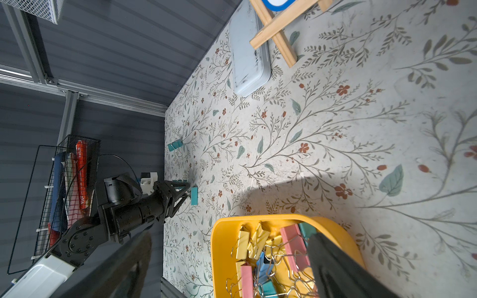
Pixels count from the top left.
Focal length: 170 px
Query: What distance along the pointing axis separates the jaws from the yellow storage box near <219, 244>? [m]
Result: 0.151 meters
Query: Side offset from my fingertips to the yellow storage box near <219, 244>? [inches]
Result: 1.0 inches left
